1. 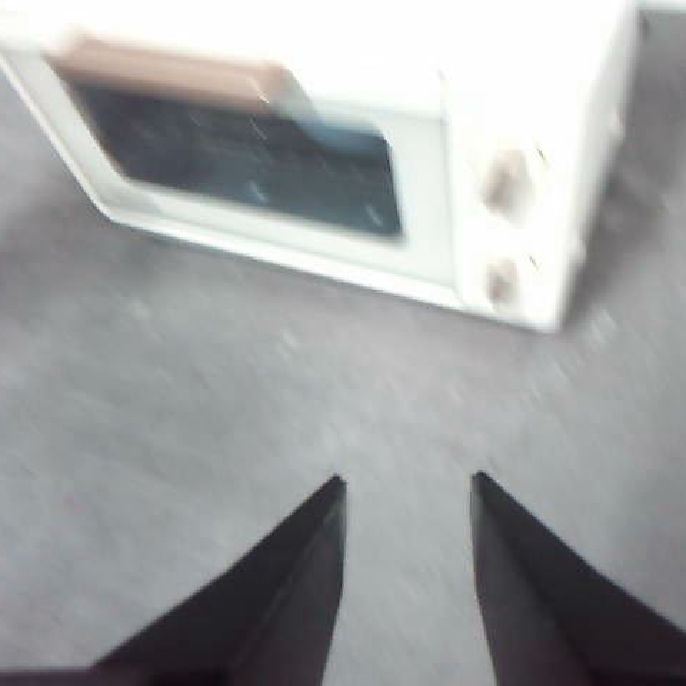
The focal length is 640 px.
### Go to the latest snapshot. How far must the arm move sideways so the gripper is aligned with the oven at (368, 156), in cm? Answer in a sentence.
Seen from the wrist camera, the oven at (368, 156) is offset from the fingertips by 2 centimeters to the left.

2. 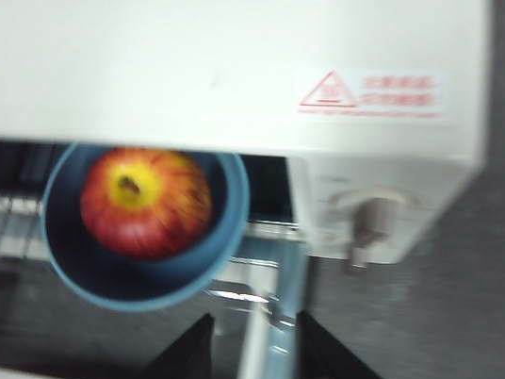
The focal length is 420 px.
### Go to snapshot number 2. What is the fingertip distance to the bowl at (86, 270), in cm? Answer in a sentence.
From the fingertips, the distance to the bowl at (86, 270) comes to 16 centimeters.

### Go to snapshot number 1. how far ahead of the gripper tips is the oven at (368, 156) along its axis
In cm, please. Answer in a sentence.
Measured along the approach axis, the fingertips are short of the oven at (368, 156) by 26 centimeters.

